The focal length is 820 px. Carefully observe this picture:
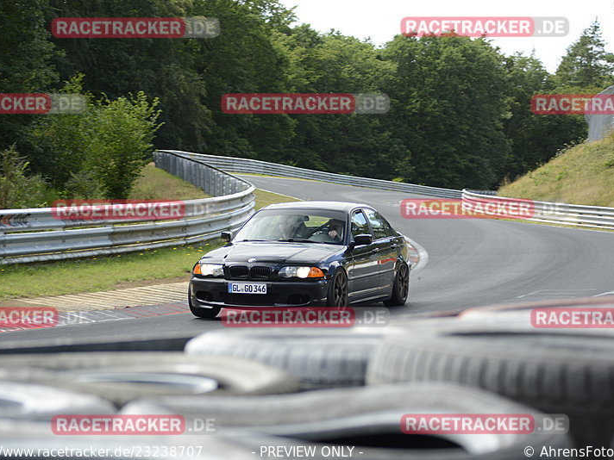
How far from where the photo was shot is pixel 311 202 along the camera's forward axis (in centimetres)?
1230

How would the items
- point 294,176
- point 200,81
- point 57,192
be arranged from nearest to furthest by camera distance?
1. point 57,192
2. point 294,176
3. point 200,81

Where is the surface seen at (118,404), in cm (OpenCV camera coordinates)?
(-58, 54, 254)

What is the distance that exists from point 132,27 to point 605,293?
188 feet

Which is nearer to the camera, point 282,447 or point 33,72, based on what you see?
point 282,447

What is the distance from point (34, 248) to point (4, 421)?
43.6 feet

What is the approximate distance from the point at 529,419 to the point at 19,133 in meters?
33.1

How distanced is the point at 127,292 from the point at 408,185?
52.8m

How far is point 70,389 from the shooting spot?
8.73 feet

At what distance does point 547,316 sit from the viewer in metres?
4.39

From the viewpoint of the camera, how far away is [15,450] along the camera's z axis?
227 centimetres

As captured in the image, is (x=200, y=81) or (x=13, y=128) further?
(x=200, y=81)

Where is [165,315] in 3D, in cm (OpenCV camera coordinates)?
(-197, 119, 1143)

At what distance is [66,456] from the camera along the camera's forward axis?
2289 millimetres

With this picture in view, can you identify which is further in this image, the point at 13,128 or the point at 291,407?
the point at 13,128

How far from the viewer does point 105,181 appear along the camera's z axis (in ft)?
88.5

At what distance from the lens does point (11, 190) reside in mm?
18359

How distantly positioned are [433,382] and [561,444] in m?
0.66

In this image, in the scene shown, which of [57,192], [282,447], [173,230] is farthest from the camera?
[57,192]

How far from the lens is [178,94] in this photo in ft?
235

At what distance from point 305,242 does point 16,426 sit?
923cm

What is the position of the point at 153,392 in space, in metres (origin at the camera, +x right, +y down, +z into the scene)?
(-0.49, 0.52, 2.65)

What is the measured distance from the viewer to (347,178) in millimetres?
61875
